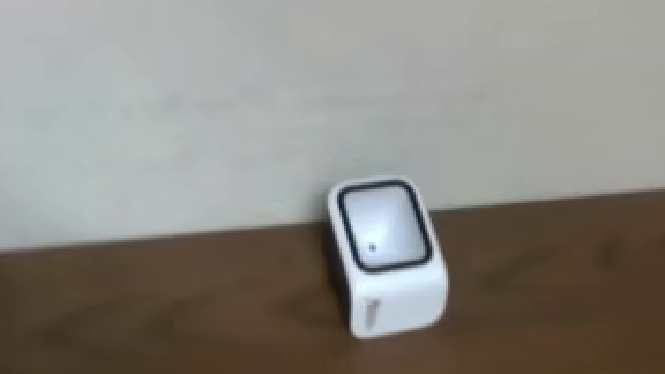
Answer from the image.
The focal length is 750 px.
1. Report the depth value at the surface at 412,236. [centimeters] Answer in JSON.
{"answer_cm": 65.1}
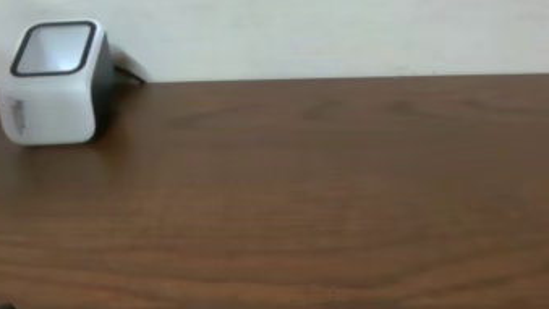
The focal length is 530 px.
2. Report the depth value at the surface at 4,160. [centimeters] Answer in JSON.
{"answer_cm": 48.5}
